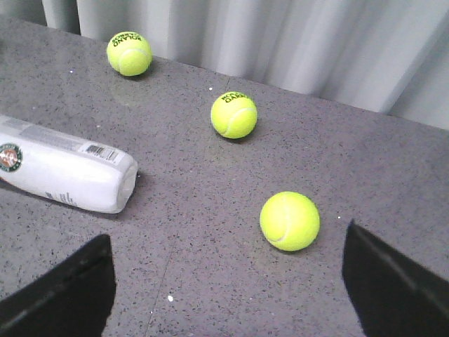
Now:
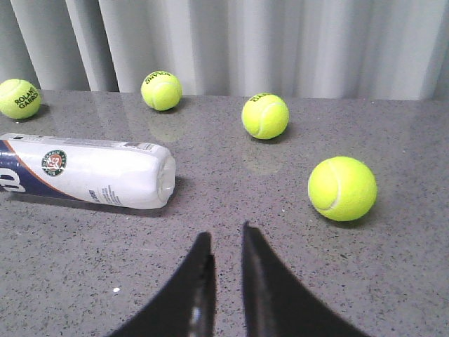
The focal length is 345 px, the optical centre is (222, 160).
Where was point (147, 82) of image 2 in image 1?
[115, 44]
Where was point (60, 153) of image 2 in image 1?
[15, 148]
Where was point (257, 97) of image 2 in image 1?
[229, 98]
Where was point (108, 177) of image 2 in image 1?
[67, 184]
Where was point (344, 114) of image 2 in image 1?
[309, 116]
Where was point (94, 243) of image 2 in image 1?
[49, 243]
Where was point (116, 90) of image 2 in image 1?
[77, 32]
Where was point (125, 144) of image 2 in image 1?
[88, 148]
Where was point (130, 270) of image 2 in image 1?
hidden
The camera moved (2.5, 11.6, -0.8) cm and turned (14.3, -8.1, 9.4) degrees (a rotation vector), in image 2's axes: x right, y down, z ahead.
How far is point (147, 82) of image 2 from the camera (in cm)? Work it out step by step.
Match in image 1: (115, 44)
Lens distortion: small
Without the rotation = (115, 44) rotated by (-14.3, 8.1, -9.4) degrees = (161, 150)
Disparity in y = 150 - 82 = 68 px
Pixels from centre = 150 - 160 = -10 px
Depth = (focal length * move down - pixels from centre * move ahead) / disparity = (345 * 11.6 - (-10) * (-0.8)) / 68 = (4002 - 8) / 68 = 3994 / 68 = 58.7 cm
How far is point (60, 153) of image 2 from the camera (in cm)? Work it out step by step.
Match in image 1: (15, 148)
Lens distortion: small
Without the rotation = (15, 148) rotated by (-14.3, 8.1, -9.4) degrees = (79, 262)
Disparity in y = 262 - 153 = 109 px
Pixels from centre = 262 - 160 = 102 px
Depth = (focal length * move down - pixels from centre * move ahead) / disparity = (345 * 11.6 - 102 * (-0.8)) / 109 = (4002 - (-81.6)) / 109 = 4083.6 / 109 = 37.5 cm
